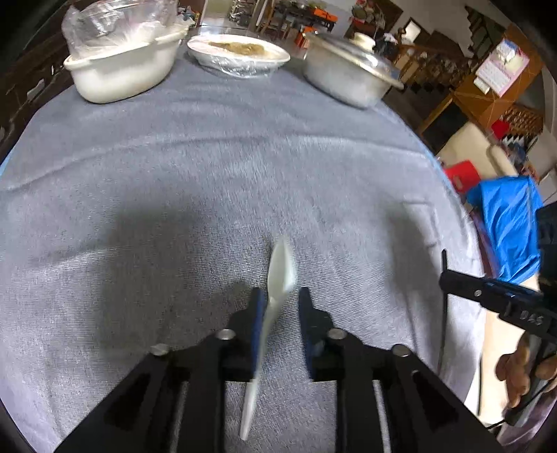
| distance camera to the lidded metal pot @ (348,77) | 27.2 cm |
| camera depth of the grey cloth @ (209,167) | 17.3 cm |
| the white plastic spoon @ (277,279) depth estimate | 14.6 cm |
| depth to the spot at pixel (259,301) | 10.4 cm |
